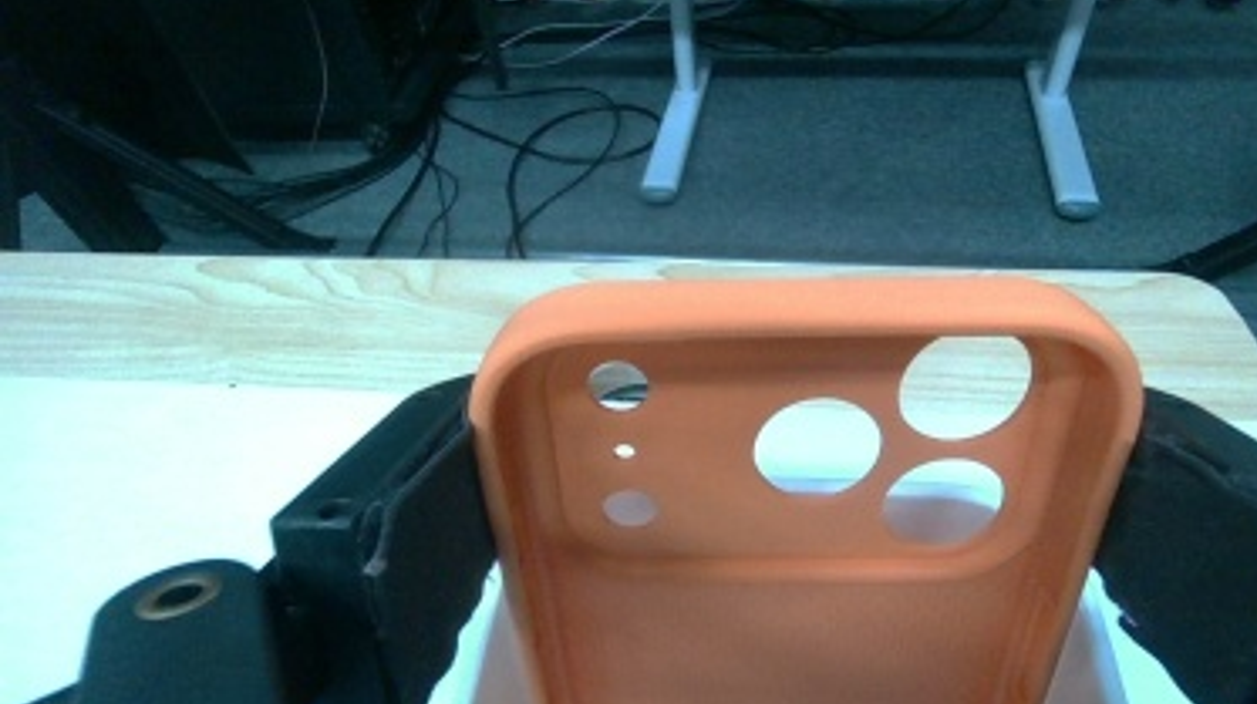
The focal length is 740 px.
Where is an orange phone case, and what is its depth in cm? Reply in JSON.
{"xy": [770, 641], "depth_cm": 10.7}
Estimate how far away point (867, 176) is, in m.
1.42
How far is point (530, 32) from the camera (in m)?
1.87
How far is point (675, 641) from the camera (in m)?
0.11
